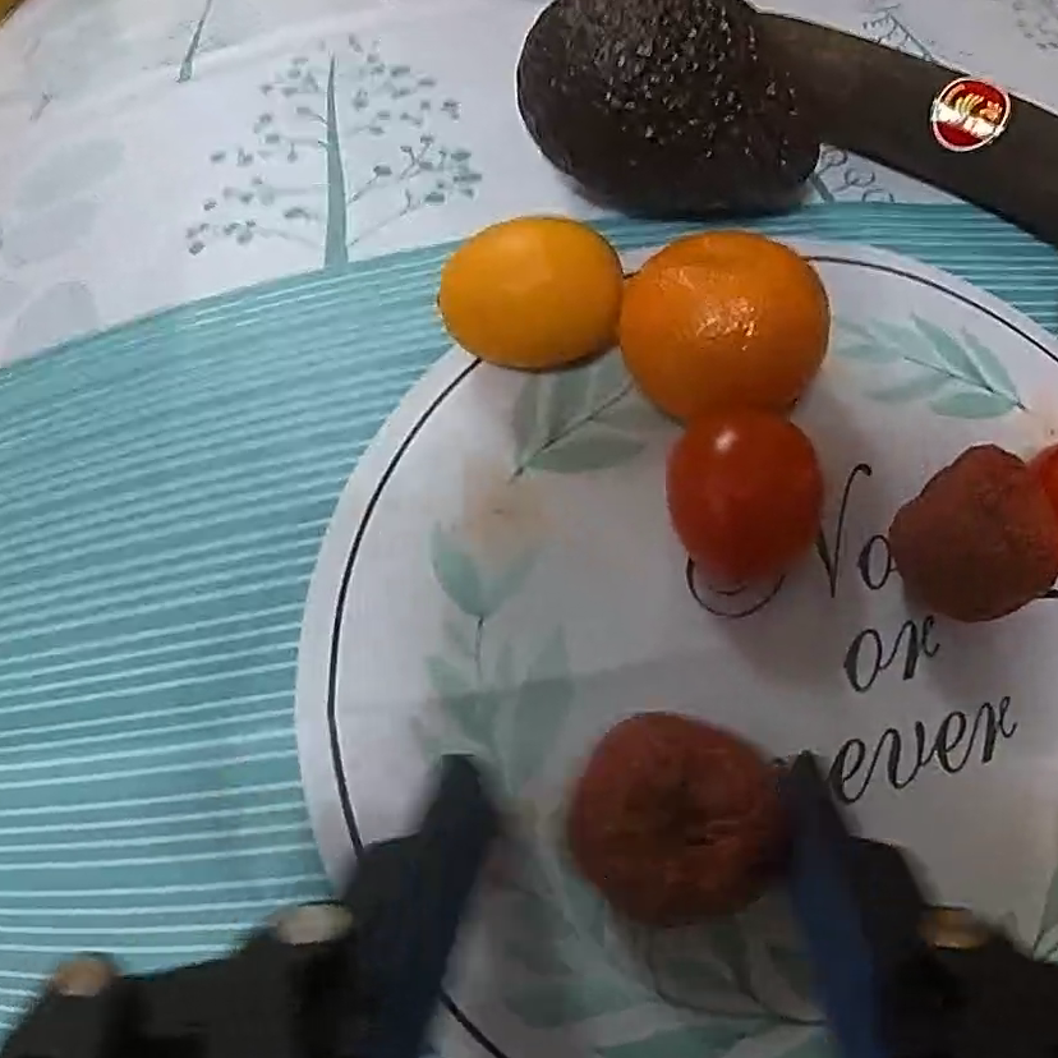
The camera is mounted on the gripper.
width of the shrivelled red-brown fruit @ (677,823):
1.2 inches
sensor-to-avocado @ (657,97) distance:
5.5 inches
